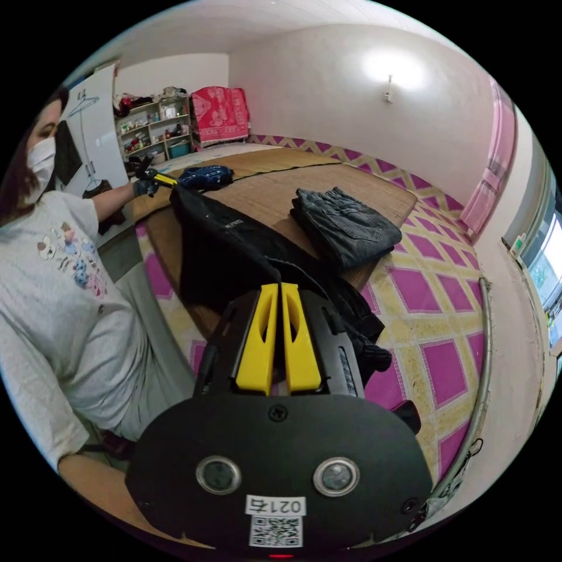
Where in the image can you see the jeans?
(234, 252)

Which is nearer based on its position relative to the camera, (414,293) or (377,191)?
(414,293)

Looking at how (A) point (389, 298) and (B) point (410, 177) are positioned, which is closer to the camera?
(A) point (389, 298)

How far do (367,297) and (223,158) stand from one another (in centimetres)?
206.4

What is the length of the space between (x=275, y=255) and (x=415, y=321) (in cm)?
49.2

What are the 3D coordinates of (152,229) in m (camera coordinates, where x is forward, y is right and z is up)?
(0.620, -0.617, 0.262)

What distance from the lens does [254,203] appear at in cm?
76.6

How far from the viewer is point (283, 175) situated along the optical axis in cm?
108.1

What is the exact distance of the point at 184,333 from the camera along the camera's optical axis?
366 mm

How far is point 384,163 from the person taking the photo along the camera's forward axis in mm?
1417

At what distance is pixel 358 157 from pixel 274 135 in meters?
1.509

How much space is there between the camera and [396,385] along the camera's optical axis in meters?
0.308

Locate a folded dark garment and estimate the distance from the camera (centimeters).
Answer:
(342, 225), 52.3 centimeters

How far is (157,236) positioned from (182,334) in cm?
49.9

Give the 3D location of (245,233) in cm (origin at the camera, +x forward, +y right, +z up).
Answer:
(59.5, -13.9, 19.1)

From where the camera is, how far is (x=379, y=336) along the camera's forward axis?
1.254ft

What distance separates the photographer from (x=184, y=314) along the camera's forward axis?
394 millimetres

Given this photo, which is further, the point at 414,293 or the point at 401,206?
the point at 401,206

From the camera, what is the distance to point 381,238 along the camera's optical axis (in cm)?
49.8
